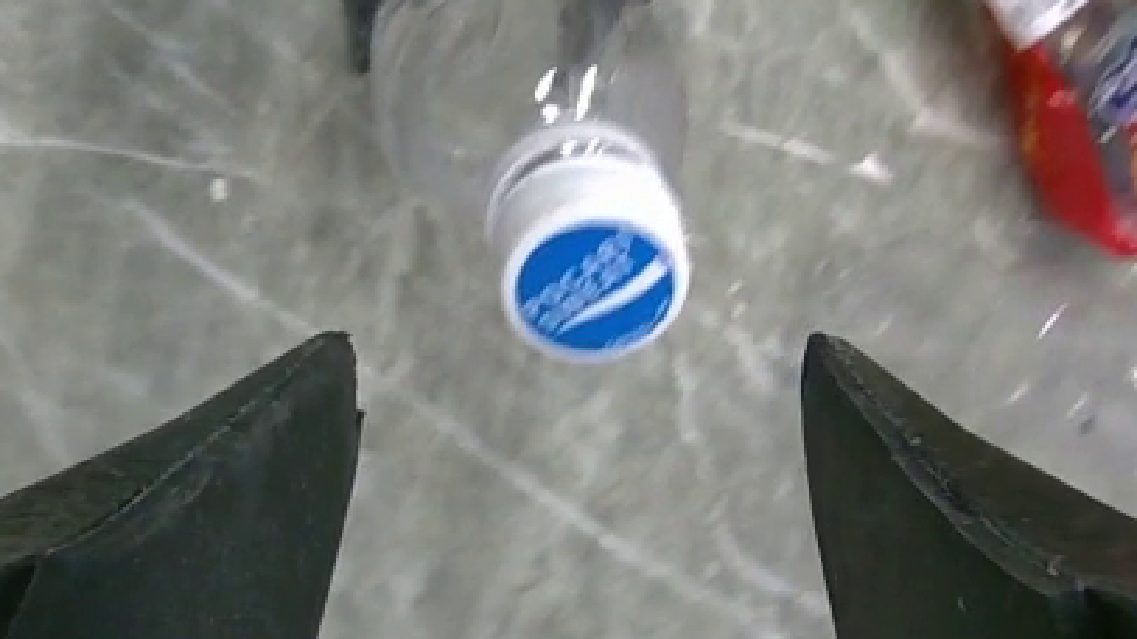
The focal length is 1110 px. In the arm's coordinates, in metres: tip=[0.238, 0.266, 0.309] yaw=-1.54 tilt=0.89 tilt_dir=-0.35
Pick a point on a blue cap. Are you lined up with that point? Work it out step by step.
Blue cap: pixel (595, 262)
Where the gripper would land, going straight down: (519, 337)
Gap right in the image: about 0.009 m
Gap up in the image: about 0.013 m
Image right, in the arm's axes = (cos(yaw), sin(yaw)) = (cos(-1.54), sin(-1.54)) = (0.031, -1.000)
Image up, in the arm's axes = (-sin(yaw), cos(yaw)) = (1.000, 0.031)
Move = gap right * image right + gap up * image up = 0.009 * (0.031, -1.000) + 0.013 * (1.000, 0.031) = (0.013, -0.009) m
Goal = tip + move = (0.238, 0.266) + (0.013, -0.009) = (0.251, 0.257) m
Distance to move = sqrt(0.013^2 + (-0.009)^2) = 0.016 m
Lined up (within 0.02 m)? 0.016 < 0.02, so yes
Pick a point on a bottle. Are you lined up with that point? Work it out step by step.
Bottle: pixel (533, 96)
Where the gripper would land, going straight down: (519, 337)
Gap right in the image: about 0.012 m
Gap up in the image: about 0.039 m
Image right, in the arm's axes = (cos(yaw), sin(yaw)) = (cos(-1.54), sin(-1.54)) = (0.031, -1.000)
Image up, in the arm's axes = (-sin(yaw), cos(yaw)) = (1.000, 0.031)
Move = gap right * image right + gap up * image up = 0.012 * (0.031, -1.000) + 0.039 * (1.000, 0.031) = (0.039, -0.011) m
Goal = tip + move = (0.238, 0.266) + (0.039, -0.011) = (0.277, 0.255) m
Distance to move = sqrt(0.039^2 + (-0.011)^2) = 0.041 m
Lined up (within 0.02 m)? 0.041 >= 0.02, so no
